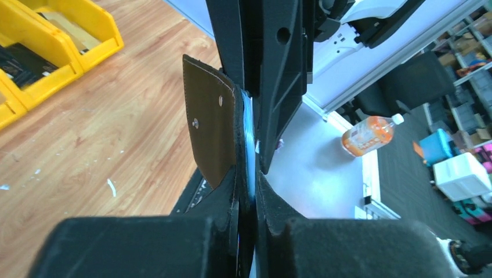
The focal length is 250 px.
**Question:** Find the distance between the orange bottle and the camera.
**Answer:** 82.2 cm.

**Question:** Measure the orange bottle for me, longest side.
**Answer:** I'd guess 20.6 cm.

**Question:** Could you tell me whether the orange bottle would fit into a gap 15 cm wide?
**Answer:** Yes.

